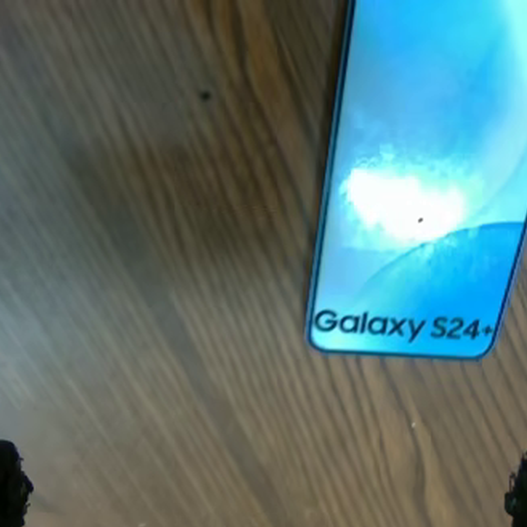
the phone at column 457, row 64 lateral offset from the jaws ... 5.7 centimeters right.
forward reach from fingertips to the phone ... 10.7 centimeters.
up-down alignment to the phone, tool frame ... 6.4 centimeters up.
